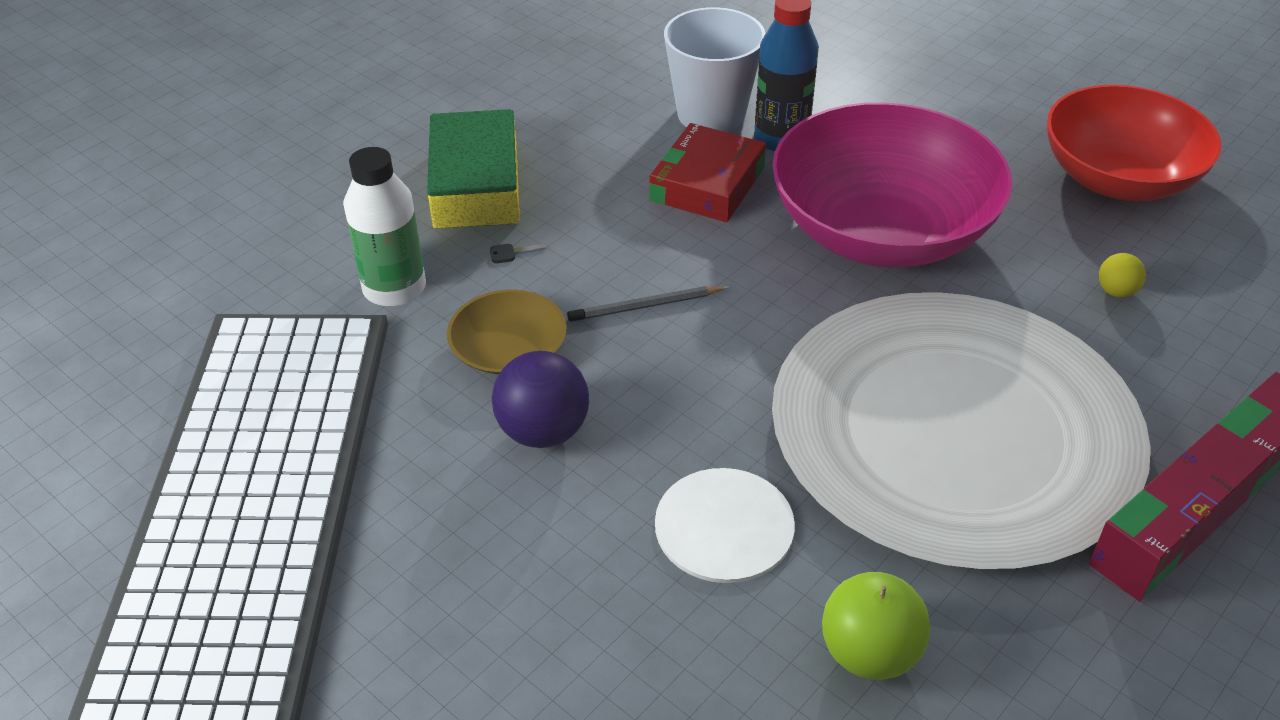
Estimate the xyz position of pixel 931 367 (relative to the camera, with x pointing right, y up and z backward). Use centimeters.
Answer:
(21.4, -0.5, -93.8)

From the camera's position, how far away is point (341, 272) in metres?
1.023

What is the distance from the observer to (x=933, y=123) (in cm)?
107.4

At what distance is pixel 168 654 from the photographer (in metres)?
0.756

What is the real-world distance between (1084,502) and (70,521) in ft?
2.198

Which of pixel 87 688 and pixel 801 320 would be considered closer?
pixel 87 688

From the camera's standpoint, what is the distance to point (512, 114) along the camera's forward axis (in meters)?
1.107

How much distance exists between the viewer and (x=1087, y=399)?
35.63 inches

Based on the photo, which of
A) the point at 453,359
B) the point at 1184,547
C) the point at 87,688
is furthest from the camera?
the point at 453,359

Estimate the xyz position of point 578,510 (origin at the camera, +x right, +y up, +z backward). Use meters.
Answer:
(-0.041, -0.100, -0.852)

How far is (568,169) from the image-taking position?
1117 millimetres

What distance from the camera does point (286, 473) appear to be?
0.857m

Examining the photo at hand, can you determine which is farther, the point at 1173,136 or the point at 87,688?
the point at 1173,136

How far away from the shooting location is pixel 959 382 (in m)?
0.927

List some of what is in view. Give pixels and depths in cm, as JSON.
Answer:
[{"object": "bowl", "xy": [504, 328], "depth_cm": 97.0}, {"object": "ball", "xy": [1122, 275], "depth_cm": 97.2}]

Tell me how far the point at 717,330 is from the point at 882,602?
0.990 ft

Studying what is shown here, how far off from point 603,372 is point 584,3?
533 mm

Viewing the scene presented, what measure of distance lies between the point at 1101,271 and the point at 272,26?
2.730ft
